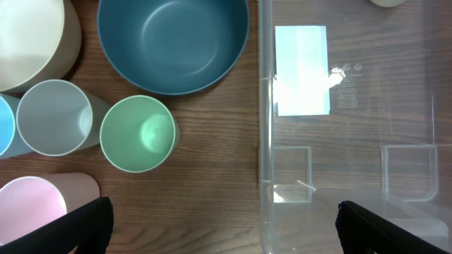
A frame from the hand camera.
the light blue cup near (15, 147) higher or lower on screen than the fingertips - higher
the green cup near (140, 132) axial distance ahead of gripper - 20.0 cm
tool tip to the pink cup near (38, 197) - 29.1 cm
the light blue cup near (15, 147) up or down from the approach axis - down
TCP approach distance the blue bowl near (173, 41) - 26.3 cm
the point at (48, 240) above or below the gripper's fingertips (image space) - below
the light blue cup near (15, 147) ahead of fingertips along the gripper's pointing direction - 13.0 cm
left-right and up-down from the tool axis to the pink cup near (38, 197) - left: 22.6 cm, down: 12.3 cm
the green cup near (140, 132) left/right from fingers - left: 11.6 cm
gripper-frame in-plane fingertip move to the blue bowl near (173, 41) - left: 7.4 cm, up: 4.1 cm
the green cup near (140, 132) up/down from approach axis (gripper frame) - down: 6.8 cm
